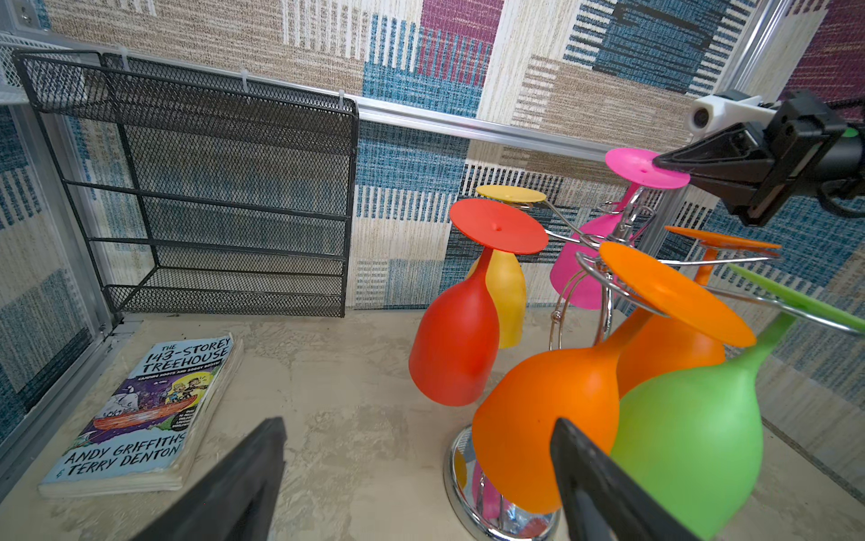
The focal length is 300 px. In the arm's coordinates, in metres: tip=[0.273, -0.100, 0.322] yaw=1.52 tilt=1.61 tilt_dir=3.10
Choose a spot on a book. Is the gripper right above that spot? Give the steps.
Book: pixel (133, 449)
Spot straight below the gripper: below the picture
Error right in the picture ≈ -0.266 m
Error up in the picture ≈ 0.152 m
Picture right, in the arm's axes = (cos(yaw), sin(yaw)) = (cos(1.52), sin(1.52)) = (0.051, 0.999)
Picture up, in the arm's axes = (-sin(yaw), cos(yaw)) = (-0.999, 0.051)
Move = error right × picture right + error up × picture up = -0.266 × (0.051, 0.999) + 0.152 × (-0.999, 0.051) = (-0.165, -0.258) m
Target = tip + move = (0.273, -0.100) + (-0.165, -0.258) = (0.108, -0.358) m
Length of the move = √((-0.165)² + (-0.258)²) = 0.306 m
Lined up (within 0.02 m)? 0.306 ≥ 0.02, so no
